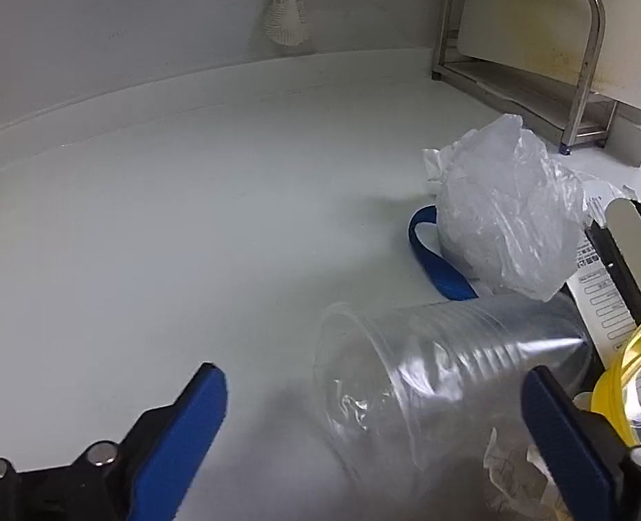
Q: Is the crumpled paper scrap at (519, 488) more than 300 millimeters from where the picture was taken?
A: No.
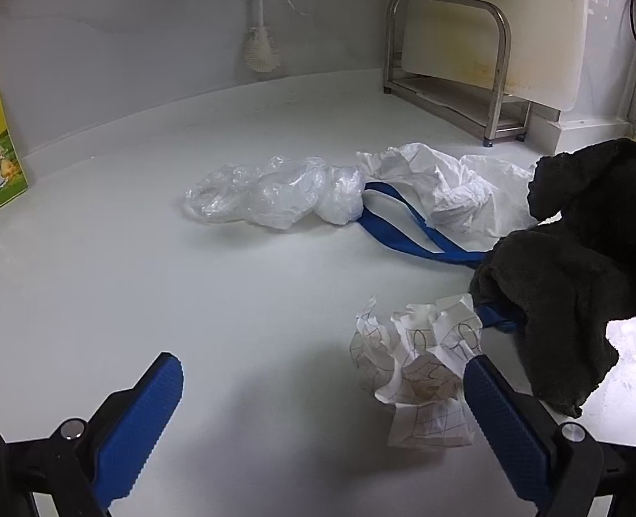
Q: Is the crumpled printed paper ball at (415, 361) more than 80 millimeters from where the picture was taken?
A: Yes.
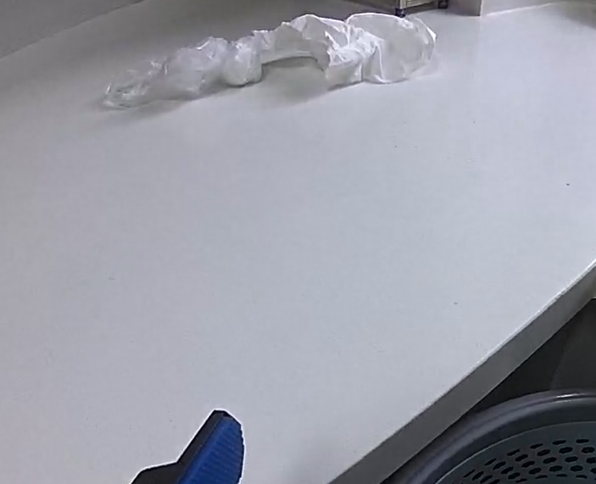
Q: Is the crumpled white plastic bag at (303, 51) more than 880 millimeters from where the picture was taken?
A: No.
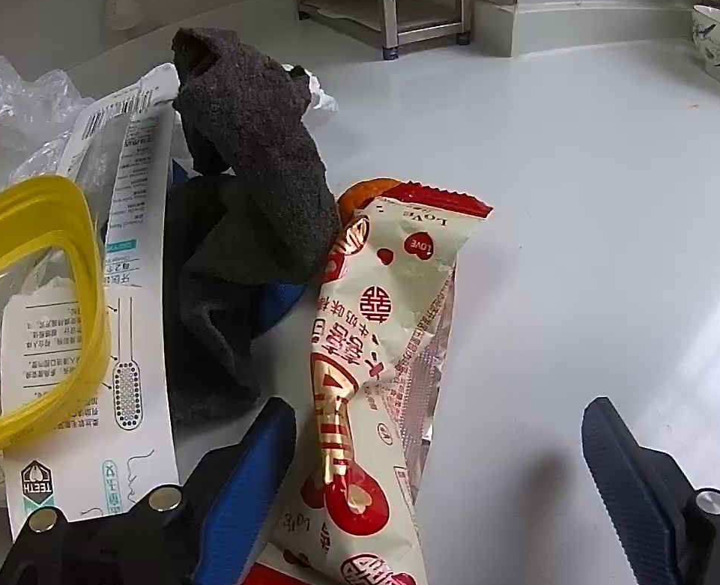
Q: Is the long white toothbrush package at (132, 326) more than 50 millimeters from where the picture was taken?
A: Yes.
